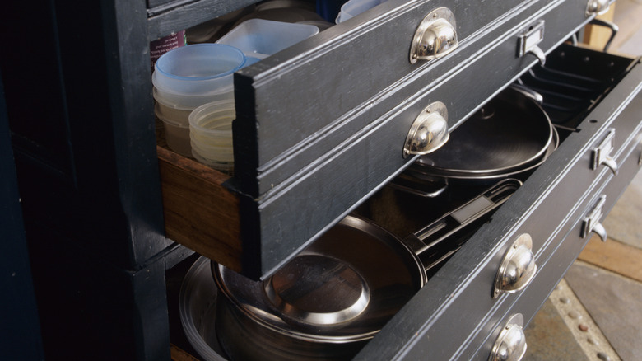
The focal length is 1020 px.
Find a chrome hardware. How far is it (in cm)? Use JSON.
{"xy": [516, 267], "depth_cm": 118.2}
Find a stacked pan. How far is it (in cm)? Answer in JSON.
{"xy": [490, 144], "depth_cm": 150.4}
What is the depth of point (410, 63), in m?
1.038
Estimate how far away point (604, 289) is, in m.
1.902
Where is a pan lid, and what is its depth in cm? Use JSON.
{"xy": [331, 285], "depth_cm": 120.4}
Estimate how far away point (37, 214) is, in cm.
103.7
